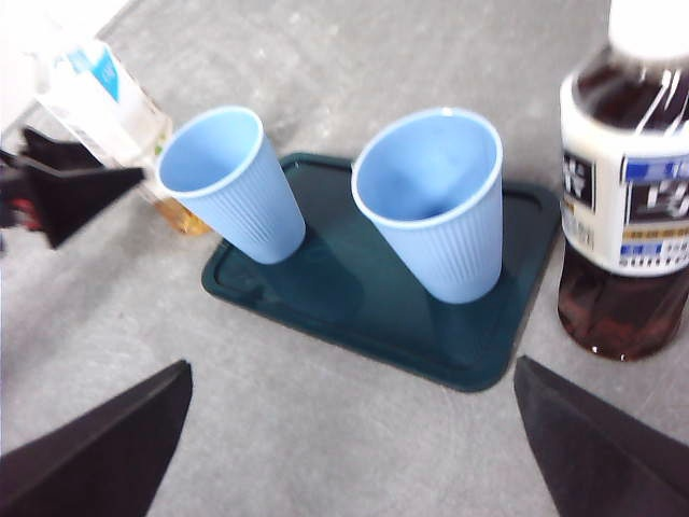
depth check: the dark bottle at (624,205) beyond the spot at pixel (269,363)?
no

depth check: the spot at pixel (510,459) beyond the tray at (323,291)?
no

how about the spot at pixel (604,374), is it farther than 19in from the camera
no

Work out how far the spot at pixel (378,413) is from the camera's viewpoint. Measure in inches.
Roughly 12.4in from the viewpoint.

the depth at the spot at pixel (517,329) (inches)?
The depth is 12.1in.

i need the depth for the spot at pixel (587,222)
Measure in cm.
I'd say 19.5cm.

